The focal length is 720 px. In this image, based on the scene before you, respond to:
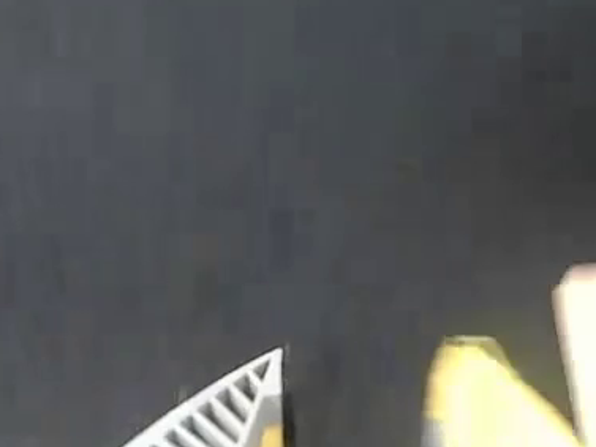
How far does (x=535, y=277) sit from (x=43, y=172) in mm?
172

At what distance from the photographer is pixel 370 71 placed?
24.6 centimetres

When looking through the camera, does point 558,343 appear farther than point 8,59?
No

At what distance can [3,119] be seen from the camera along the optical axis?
0.850 feet

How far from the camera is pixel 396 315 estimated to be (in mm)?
239

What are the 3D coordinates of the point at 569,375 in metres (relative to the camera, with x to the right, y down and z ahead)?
(0.089, 0.050, 0.232)

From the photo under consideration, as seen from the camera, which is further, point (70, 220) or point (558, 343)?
point (70, 220)

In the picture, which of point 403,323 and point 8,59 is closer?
point 403,323

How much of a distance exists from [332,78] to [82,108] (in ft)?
0.288

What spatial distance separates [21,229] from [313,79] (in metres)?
0.114

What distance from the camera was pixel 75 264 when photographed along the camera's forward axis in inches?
9.91

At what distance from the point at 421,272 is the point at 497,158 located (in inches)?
1.80

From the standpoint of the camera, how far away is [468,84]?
0.795 feet

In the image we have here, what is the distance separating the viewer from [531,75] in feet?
0.789

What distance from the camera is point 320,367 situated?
240mm

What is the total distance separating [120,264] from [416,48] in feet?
0.411

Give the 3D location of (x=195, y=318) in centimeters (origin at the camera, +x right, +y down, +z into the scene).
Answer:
(-3.5, 3.2, 24.6)

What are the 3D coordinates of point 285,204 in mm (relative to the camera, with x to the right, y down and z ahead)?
(-4, -6, 246)

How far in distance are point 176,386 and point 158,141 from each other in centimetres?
8.4

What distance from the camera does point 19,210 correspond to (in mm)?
255

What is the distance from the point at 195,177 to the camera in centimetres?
25.0
